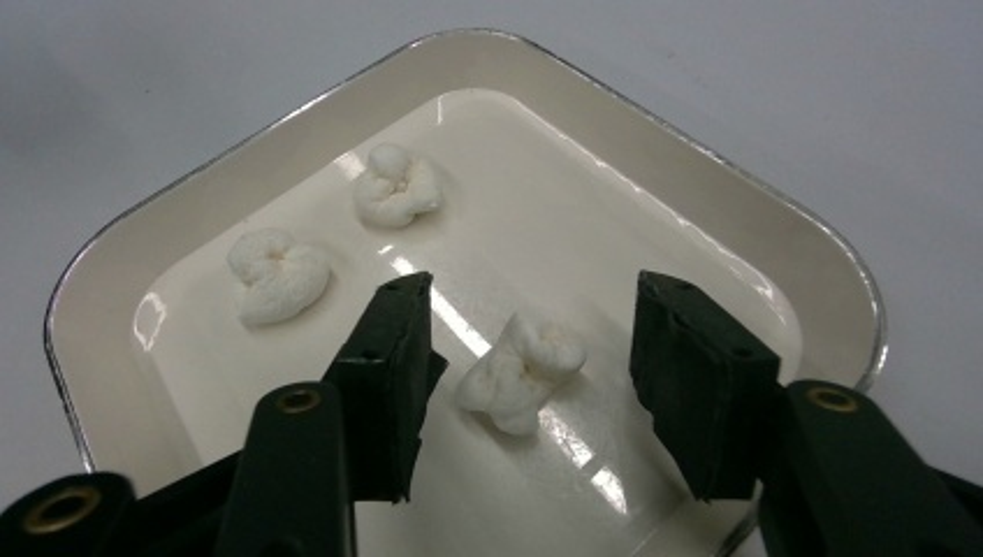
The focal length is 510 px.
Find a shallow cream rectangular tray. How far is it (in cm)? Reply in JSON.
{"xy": [592, 198], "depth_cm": 14.1}
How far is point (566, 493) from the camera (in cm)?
10.3
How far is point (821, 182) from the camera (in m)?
0.138
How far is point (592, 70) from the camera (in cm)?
17.2
